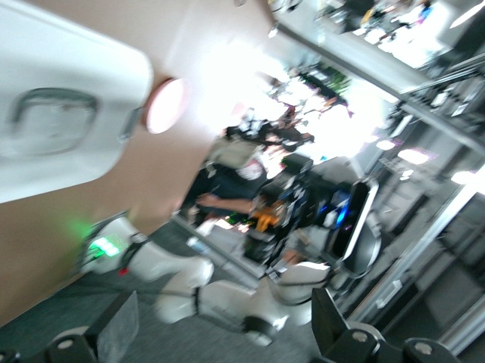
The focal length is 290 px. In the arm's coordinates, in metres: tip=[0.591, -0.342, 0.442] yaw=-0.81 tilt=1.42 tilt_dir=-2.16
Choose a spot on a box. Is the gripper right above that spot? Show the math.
Box: at (45, 128)
Spot straight below the gripper: left of the image
Gap right in the image ≈ 0.009 m
Gap up in the image ≈ -0.179 m
Image right, in the arm's axes = (cos(yaw), sin(yaw)) = (cos(-0.81), sin(-0.81)) = (0.689, -0.724)
Image up, in the arm's axes = (-sin(yaw), cos(yaw)) = (0.724, 0.689)
Move = gap right · image right + gap up · image up = 0.009 · (0.689, -0.724) + (-0.179) · (0.724, 0.689) = (-0.123, -0.130) m
Goal = tip + move = (0.591, -0.342) + (-0.123, -0.130) = (0.468, -0.472) m
Distance to move = √((-0.123)² + (-0.130)²) = 0.179 m
Lined up (within 0.02 m)? 0.179 ≥ 0.02, so no
